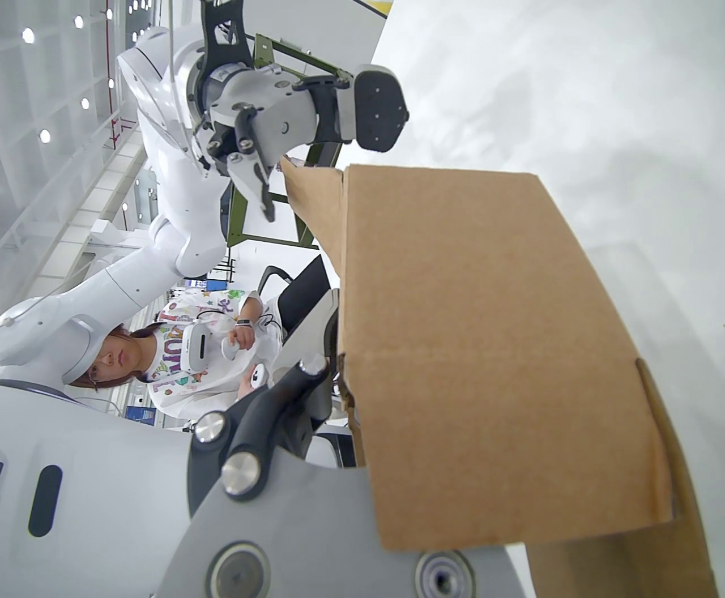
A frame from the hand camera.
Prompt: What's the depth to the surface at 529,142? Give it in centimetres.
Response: 21.9 centimetres, roughly.

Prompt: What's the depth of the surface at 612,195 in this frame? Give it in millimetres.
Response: 166 millimetres, roughly.

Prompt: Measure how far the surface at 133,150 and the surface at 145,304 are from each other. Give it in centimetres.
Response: 714.3 centimetres

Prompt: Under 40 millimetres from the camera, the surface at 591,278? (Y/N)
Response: N

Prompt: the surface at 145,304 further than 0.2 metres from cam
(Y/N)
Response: Y

